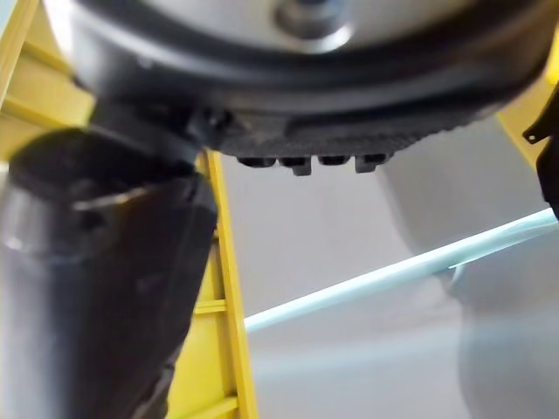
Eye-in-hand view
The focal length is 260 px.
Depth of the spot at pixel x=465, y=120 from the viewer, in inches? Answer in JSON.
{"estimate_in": 2.2}

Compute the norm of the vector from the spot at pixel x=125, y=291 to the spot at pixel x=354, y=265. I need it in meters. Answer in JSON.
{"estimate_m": 0.716}

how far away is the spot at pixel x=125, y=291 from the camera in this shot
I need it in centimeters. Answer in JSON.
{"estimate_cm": 5.0}

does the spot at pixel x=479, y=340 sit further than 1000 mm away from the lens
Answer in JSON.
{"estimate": false}

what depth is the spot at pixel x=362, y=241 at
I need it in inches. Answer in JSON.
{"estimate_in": 29.1}

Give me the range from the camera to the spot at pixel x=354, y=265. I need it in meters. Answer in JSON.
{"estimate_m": 0.722}

